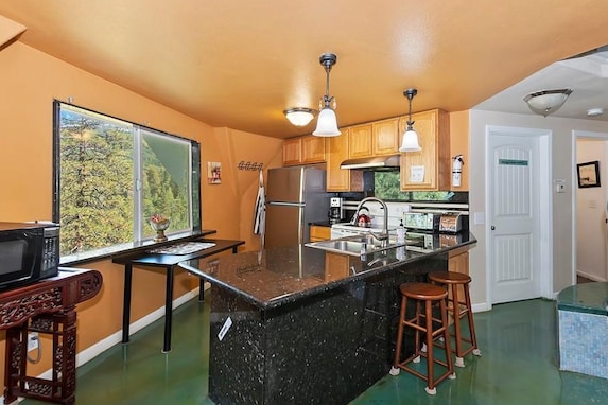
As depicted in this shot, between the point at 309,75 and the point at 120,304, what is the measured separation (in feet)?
8.63

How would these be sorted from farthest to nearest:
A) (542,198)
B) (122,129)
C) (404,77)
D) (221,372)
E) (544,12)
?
(542,198), (122,129), (404,77), (221,372), (544,12)

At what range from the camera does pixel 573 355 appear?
2.39 m

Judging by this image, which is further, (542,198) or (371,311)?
(542,198)

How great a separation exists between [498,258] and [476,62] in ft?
7.94

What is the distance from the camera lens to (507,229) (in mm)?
3690

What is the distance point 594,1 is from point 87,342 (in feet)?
13.0

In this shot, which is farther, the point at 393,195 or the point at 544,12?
the point at 393,195

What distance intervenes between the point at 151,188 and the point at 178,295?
133 cm

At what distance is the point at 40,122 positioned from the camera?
7.43ft

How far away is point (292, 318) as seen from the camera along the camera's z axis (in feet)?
5.67

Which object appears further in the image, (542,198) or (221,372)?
(542,198)

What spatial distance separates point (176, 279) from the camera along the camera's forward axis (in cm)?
384

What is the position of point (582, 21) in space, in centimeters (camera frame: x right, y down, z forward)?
(150, -97, 168)

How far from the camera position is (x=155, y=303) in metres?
3.53

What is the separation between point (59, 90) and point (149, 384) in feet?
7.24

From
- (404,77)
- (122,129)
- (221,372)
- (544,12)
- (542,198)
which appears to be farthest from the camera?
(542,198)

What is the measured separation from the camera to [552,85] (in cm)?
268

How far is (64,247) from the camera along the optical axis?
255cm

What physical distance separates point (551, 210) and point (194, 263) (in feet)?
13.2

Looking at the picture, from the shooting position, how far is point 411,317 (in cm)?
259

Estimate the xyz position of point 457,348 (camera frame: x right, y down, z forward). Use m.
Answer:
(1.23, 1.16, 2.52)

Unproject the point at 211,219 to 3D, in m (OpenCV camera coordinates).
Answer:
(-1.26, 0.24, 4.46)
